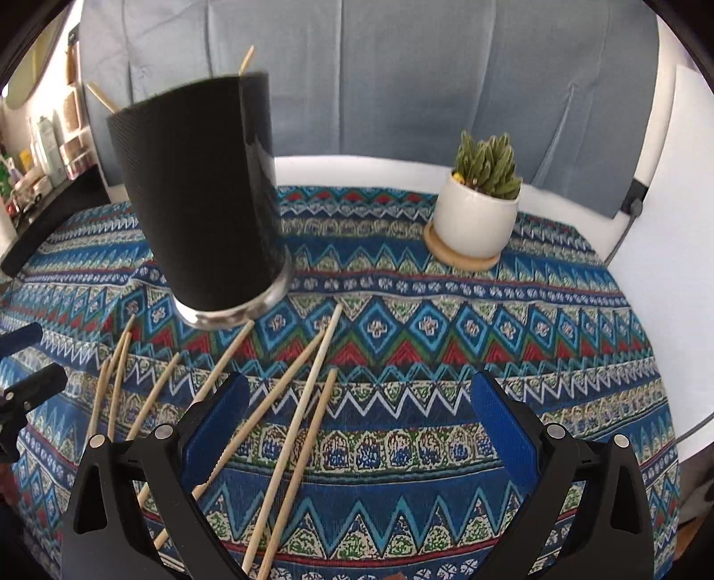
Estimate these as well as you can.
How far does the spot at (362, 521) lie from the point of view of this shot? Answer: 10.9 centimeters
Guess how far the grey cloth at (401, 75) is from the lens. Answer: 28.5 centimeters
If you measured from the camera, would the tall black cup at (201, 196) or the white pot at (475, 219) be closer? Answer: The tall black cup
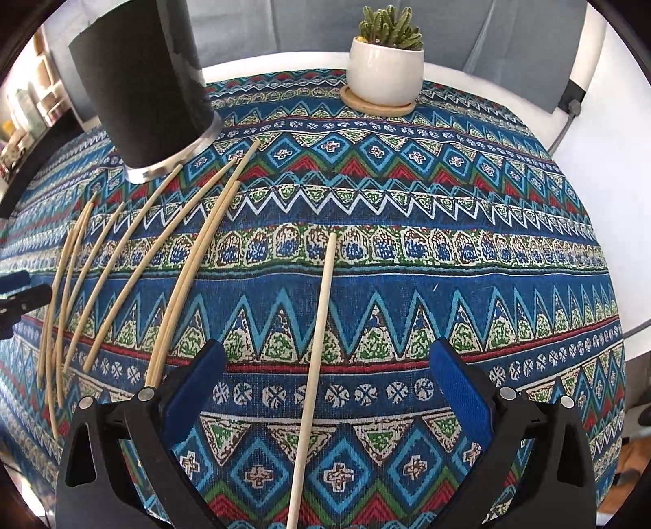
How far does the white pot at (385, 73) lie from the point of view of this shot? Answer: 16.9 centimeters
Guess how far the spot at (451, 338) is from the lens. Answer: 11.6 centimeters
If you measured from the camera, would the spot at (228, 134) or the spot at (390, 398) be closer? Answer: The spot at (390, 398)
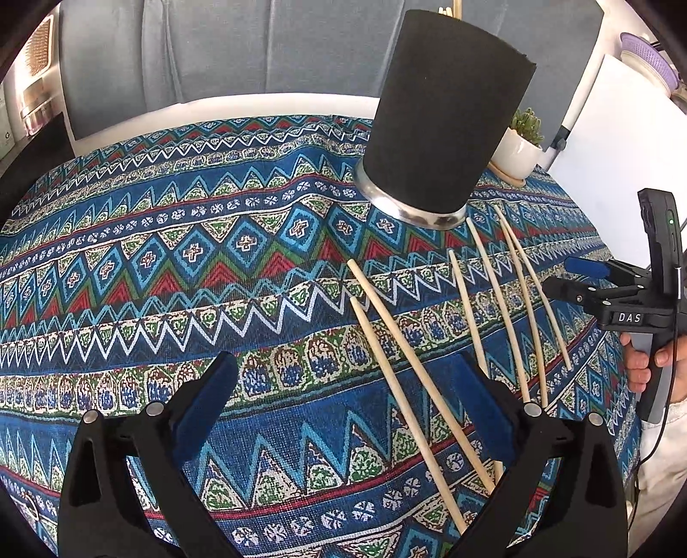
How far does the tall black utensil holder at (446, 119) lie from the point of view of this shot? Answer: 14.2 centimeters
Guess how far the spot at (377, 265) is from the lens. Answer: 17.5 centimeters
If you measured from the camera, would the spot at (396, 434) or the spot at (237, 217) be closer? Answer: The spot at (396, 434)
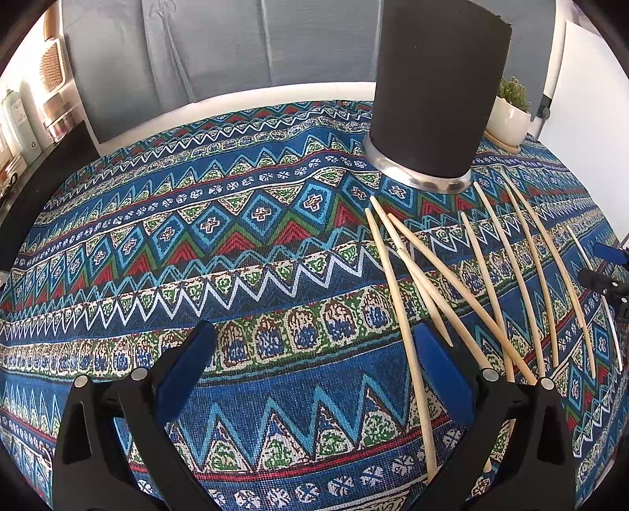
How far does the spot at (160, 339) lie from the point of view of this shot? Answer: 10.8 centimeters
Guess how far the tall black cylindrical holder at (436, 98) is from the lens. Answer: 12.7 centimeters
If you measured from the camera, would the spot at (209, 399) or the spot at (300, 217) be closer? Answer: The spot at (209, 399)
